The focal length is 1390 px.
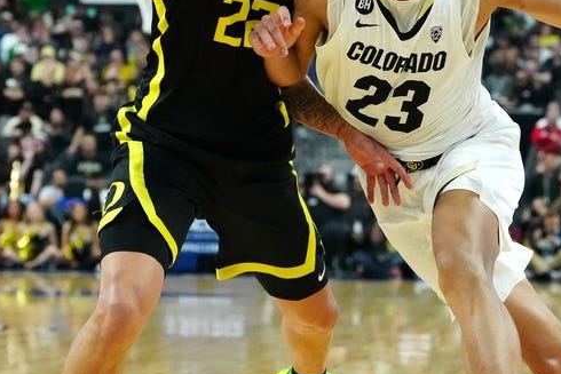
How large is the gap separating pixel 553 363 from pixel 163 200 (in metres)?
1.36

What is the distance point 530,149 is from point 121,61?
21.4 feet

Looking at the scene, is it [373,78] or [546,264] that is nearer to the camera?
[373,78]

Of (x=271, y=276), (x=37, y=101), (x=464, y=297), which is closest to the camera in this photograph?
(x=464, y=297)

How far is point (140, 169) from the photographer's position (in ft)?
14.9

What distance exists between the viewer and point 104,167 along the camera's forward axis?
17.4 meters

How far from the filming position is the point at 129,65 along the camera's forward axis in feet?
63.8

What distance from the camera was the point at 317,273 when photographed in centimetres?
493

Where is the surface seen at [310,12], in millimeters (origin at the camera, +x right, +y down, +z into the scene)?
(101, -583, 4604)

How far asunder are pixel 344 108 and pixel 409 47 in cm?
36

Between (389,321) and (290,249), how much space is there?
252 inches

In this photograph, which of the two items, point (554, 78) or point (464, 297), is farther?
point (554, 78)

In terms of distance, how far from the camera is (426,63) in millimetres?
4485

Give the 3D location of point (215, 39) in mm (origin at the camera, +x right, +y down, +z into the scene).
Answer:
(-213, -488, 4599)

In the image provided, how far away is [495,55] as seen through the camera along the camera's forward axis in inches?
744

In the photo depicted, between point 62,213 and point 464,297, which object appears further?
point 62,213

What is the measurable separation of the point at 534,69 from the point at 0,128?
7.19 metres

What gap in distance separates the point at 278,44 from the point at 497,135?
0.88 meters

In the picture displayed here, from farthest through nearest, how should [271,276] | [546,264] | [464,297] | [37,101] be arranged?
[37,101]
[546,264]
[271,276]
[464,297]

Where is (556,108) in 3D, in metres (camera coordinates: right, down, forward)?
(3.28, -0.94, 16.28)

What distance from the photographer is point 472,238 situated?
13.9 feet

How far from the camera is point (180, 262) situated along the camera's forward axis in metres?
17.1

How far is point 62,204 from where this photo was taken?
666 inches
